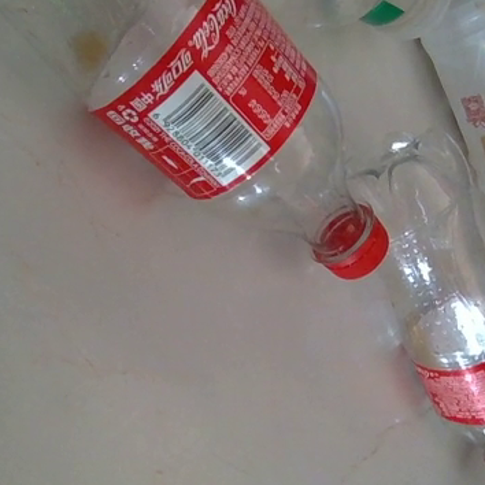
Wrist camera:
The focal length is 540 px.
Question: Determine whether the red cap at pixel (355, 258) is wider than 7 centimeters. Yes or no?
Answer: no

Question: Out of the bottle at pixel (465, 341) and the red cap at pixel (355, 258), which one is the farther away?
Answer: the bottle

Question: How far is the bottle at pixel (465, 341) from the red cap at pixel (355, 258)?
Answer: ~9 centimeters

